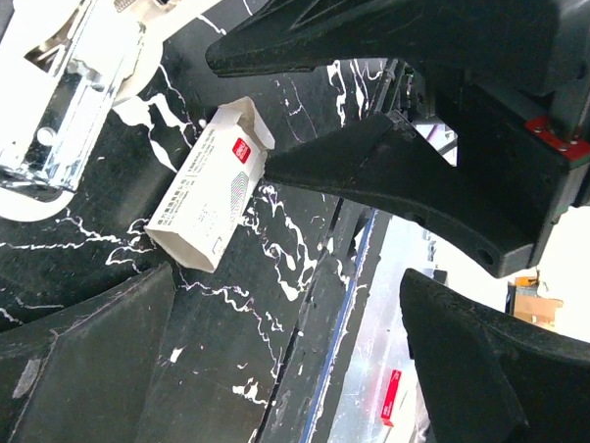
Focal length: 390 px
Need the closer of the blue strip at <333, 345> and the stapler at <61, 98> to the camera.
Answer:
The stapler.
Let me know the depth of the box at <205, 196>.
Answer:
14.2 cm.
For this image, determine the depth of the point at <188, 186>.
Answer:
14.4 cm.
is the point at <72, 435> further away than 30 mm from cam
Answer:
Yep.
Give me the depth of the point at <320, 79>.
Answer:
25.8 cm.
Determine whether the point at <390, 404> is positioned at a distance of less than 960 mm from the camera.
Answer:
Yep.
